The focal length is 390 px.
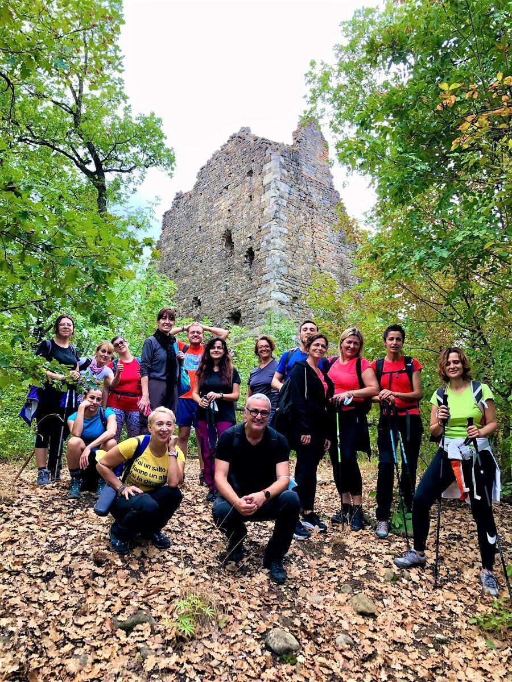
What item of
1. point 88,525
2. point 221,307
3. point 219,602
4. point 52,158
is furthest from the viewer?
point 221,307

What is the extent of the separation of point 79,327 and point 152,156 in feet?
26.0

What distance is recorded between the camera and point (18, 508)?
3664mm

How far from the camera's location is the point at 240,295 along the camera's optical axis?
37.4 ft

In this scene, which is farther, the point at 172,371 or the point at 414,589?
the point at 172,371

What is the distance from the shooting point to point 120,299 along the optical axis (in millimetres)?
7324

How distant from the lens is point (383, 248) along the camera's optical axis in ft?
15.1

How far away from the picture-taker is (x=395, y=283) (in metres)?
5.04

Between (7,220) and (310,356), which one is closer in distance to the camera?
(7,220)

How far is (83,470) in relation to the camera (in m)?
4.05

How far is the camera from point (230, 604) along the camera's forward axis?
8.89 ft

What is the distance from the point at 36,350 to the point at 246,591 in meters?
3.34

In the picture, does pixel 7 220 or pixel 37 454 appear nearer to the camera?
pixel 7 220

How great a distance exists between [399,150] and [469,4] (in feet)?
3.81

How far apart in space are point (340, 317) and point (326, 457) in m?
3.33

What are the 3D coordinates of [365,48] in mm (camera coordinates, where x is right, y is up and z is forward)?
(1187, 3173, 4262)

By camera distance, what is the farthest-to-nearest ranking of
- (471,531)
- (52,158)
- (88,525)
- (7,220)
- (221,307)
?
(221,307)
(52,158)
(471,531)
(88,525)
(7,220)

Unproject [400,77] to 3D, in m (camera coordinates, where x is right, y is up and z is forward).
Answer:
(1.52, 2.78, 4.15)

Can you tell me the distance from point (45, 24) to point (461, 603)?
5154mm

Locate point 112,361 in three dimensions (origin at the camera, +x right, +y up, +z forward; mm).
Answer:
(-1675, -236, 4602)

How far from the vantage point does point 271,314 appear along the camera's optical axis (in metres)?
9.95

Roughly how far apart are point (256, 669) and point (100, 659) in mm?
883

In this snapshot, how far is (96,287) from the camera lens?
2545mm
